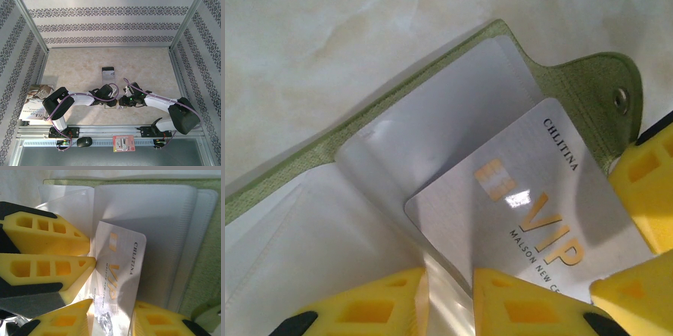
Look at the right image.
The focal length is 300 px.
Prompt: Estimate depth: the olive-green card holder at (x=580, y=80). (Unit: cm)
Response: The olive-green card holder at (x=580, y=80) sits about 12.6cm away.

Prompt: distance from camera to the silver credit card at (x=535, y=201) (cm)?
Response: 9.2cm.

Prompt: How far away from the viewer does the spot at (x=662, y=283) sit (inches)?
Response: 2.5in or so.

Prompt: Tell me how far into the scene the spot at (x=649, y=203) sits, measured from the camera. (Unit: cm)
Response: 9.2cm or so.

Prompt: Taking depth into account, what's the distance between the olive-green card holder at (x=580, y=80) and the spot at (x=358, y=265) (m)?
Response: Best guess: 0.112m.

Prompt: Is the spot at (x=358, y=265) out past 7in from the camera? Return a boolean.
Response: False

